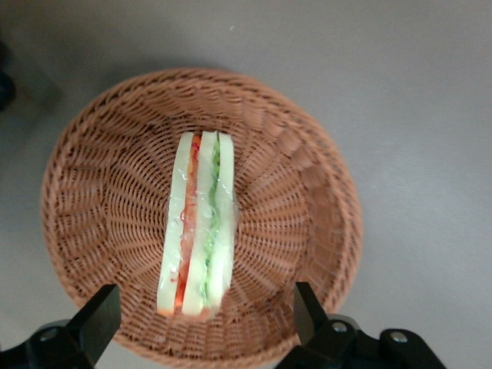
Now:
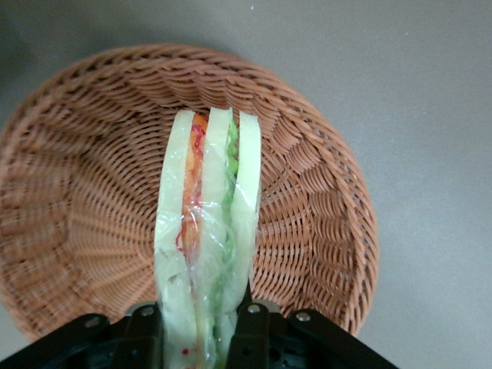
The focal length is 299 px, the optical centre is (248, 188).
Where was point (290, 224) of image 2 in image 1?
[287, 198]
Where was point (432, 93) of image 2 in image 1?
[388, 74]
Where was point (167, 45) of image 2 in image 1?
[170, 69]
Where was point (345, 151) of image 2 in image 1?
[320, 131]
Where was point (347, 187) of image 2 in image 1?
[325, 159]
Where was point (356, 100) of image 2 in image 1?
[327, 89]
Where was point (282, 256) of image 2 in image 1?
[285, 226]
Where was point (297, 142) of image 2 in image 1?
[282, 130]
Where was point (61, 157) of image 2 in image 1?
[96, 170]
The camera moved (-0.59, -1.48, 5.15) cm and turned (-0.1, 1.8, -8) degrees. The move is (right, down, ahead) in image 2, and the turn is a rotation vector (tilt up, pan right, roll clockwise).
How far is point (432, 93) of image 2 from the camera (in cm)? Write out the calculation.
In image 1: (388, 74)
Lens distortion: small
With the camera's turn undone = (388, 74) rotated by (0.1, -1.8, 8) degrees = (391, 95)
Shift in x = 391 - 432 = -41 px
Pixels from centre = 391 - 248 = 143 px
Depth = (focal length * move right - pixels from centre * move ahead) / shift = (299 * (-0.59) - 143 * 5.15) / (-41) = (-176.41 - 736.45) / (-41) = -912.86 / (-41) = 22.3 cm
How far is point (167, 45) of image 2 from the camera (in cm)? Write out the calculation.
In image 1: (170, 69)
Lens distortion: small
With the camera's turn undone = (170, 69) rotated by (0.1, -1.8, 8) degrees = (177, 57)
Shift in y = 57 - 45 = 12 px
Pixels from centre = 57 - 188 = -131 px
Depth = (focal length * move down - pixels from centre * move ahead) / shift = (299 * (-1.48) - (-131) * 5.15) / 12 = (-442.52 - (-674.65)) / 12 = 232.13 / 12 = 19.3 cm
